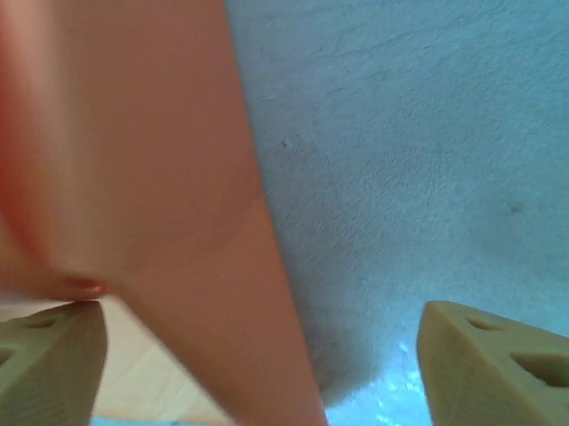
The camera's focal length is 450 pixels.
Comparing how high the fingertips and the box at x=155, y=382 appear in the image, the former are higher.
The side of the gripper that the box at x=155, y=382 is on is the left.
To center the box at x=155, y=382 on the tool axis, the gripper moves 37 mm left and 62 mm down.
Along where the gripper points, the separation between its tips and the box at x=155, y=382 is 32 mm.
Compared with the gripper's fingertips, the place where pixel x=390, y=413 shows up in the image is lower.
